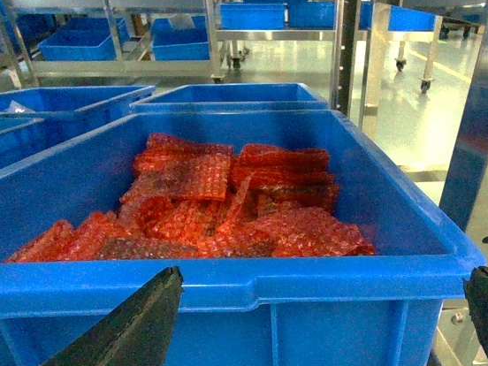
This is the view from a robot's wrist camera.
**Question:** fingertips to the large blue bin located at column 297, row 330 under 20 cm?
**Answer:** yep

